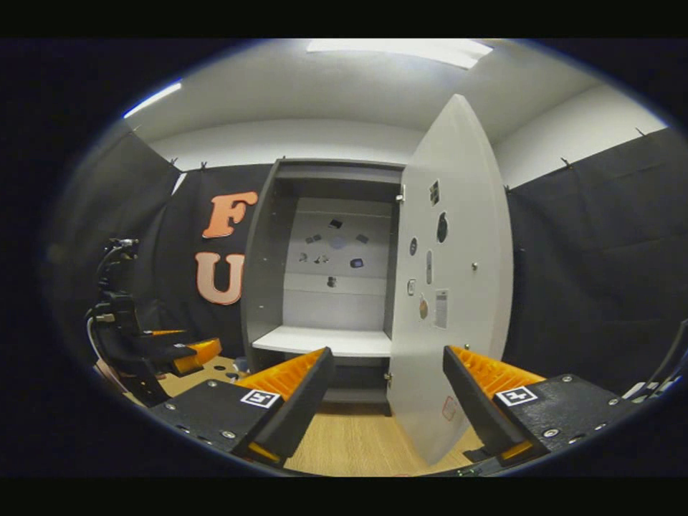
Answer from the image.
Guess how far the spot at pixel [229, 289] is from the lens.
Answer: 94.3 cm.
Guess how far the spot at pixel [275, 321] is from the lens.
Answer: 62.4 cm.
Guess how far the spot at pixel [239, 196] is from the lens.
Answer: 102.1 cm.
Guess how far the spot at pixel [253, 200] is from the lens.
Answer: 101.5 cm.
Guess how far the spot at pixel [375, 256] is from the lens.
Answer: 73.5 cm.
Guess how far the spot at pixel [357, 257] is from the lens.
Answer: 73.5 cm.
